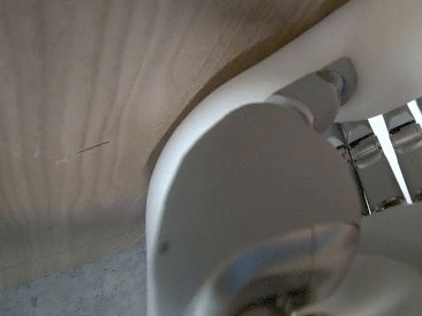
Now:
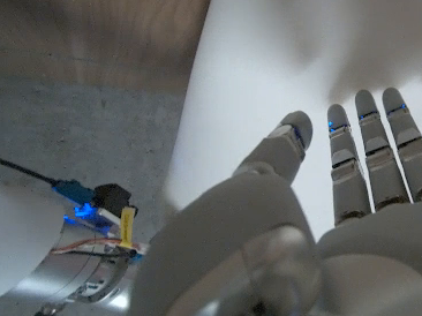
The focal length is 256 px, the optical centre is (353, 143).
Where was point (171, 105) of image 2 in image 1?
[121, 265]
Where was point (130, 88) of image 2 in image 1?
[67, 268]
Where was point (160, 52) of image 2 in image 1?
[92, 227]
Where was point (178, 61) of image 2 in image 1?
[115, 226]
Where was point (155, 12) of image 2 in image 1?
[71, 202]
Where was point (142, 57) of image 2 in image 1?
[71, 239]
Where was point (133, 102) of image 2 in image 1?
[73, 282]
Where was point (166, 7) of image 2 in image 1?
[83, 194]
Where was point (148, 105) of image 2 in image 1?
[92, 278]
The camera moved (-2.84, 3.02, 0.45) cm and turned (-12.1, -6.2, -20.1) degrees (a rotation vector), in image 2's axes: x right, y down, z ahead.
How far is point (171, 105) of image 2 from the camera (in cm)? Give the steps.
Match in image 1: (121, 265)
Lens distortion: small, but non-square pixels can throw off triangulation
Depth ≈ 66.3 cm
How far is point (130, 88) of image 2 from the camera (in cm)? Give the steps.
Match in image 1: (67, 268)
Lens distortion: small, but non-square pixels can throw off triangulation
Depth ≈ 58.9 cm
